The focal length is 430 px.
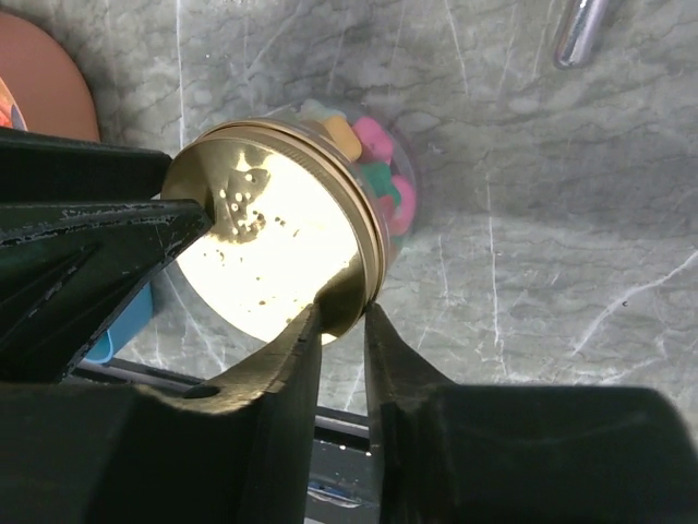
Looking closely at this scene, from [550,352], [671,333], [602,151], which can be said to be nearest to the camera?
[602,151]

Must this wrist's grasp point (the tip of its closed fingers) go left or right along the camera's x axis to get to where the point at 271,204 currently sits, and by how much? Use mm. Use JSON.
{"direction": "left", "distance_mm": 22}

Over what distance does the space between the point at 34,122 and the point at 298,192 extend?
0.495 ft

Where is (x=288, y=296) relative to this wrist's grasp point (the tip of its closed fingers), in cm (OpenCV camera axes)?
(-1.9, -0.6, 0.1)

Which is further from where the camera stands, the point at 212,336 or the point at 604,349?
the point at 212,336

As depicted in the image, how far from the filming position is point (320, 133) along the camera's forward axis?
14.2cm

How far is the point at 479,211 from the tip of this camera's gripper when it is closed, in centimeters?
7.6

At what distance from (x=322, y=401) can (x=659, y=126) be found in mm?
240

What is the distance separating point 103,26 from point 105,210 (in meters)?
0.140

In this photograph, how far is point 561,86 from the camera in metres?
0.147

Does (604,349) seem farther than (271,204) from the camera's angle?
Yes

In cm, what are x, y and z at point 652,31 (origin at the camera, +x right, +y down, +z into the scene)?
(9.1, -7.0, 13.1)

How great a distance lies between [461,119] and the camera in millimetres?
165

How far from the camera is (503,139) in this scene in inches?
6.41

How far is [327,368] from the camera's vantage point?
0.271 metres

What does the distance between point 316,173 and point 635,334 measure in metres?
0.156

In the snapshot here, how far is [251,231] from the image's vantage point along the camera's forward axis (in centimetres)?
14.2

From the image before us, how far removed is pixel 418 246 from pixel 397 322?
0.050 m

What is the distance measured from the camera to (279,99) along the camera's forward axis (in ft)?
0.617

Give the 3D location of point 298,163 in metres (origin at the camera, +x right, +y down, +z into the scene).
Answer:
(-0.017, -0.028, 0.124)

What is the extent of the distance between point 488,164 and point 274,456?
138mm

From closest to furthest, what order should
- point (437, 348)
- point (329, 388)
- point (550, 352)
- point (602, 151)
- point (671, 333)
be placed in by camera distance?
1. point (602, 151)
2. point (671, 333)
3. point (550, 352)
4. point (437, 348)
5. point (329, 388)

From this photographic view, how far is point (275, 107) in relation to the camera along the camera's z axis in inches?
7.51

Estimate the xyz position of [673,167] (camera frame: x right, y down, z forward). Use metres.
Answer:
(0.110, -0.032, 0.147)

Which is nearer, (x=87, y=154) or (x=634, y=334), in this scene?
(x=87, y=154)

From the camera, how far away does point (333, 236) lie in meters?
0.132

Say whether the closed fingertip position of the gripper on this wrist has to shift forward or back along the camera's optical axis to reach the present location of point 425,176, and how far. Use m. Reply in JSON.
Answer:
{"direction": "forward", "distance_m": 0.032}
